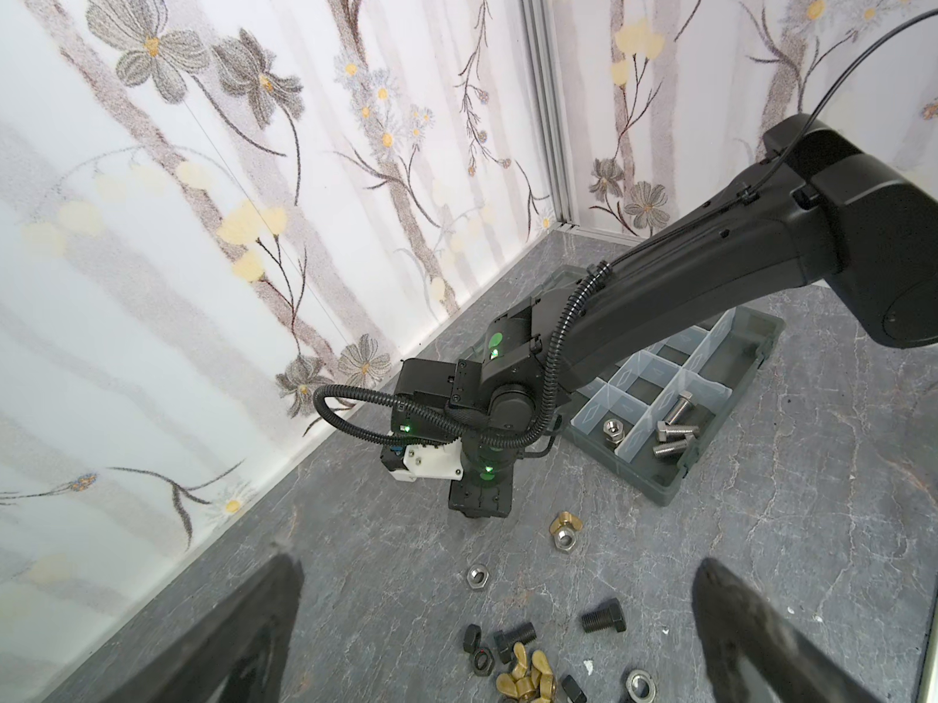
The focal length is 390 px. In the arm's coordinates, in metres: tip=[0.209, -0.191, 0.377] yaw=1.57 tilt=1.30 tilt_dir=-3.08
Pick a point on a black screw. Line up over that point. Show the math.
Black screw: pixel (605, 618)
Where the gripper would land: below the image
Offset right in the image ≈ 0.024 m
Offset up in the image ≈ 0.077 m
Image right, in the arm's axes = (cos(yaw), sin(yaw)) = (cos(1.57), sin(1.57)) = (0.001, 1.000)
Image up, in the arm's axes = (-sin(yaw), cos(yaw)) = (-1.000, 0.001)
Move = offset right × image right + offset up × image up = 0.024 × (0.001, 1.000) + 0.077 × (-1.000, 0.001) = (-0.077, 0.024) m
Goal = tip + move = (0.209, -0.191) + (-0.077, 0.024) = (0.132, -0.167) m
Distance to move = √((-0.077)² + 0.024²) = 0.081 m
Lined up already (within 0.02 m)? 0.081 ≥ 0.02, so no
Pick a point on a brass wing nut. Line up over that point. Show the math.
Brass wing nut: pixel (566, 525)
Where the gripper would land: below the image
Offset right in the image ≈ -0.001 m
Offset up in the image ≈ 0.167 m
Image right, in the arm's axes = (cos(yaw), sin(yaw)) = (cos(1.57), sin(1.57)) = (0.001, 1.000)
Image up, in the arm's axes = (-sin(yaw), cos(yaw)) = (-1.000, 0.001)
Move = offset right × image right + offset up × image up = -0.001 × (0.001, 1.000) + 0.167 × (-1.000, 0.001) = (-0.167, -0.001) m
Goal = tip + move = (0.209, -0.191) + (-0.167, -0.001) = (0.042, -0.192) m
Distance to move = √((-0.167)² + (-0.001)²) = 0.167 m
Lined up already (within 0.02 m)? 0.167 ≥ 0.02, so no
